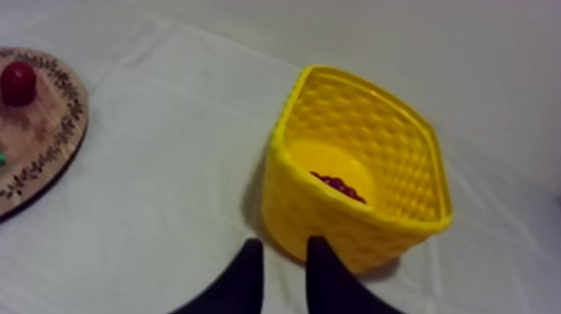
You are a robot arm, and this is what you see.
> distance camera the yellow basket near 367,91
17.1 inches
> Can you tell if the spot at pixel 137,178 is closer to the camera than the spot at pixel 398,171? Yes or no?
Yes
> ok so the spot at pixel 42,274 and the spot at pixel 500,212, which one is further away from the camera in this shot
The spot at pixel 500,212
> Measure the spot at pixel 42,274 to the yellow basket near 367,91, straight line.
15.7 inches
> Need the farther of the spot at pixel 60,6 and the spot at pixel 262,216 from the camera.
The spot at pixel 60,6
